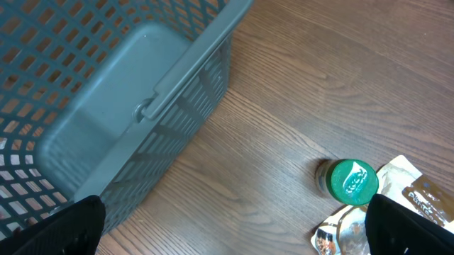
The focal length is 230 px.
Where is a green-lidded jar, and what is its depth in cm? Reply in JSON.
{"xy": [345, 176], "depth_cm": 32.3}
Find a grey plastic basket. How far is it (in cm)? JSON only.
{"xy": [114, 68], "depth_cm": 44.4}
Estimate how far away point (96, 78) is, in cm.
43.5
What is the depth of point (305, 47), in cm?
45.2
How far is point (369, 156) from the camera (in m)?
0.408
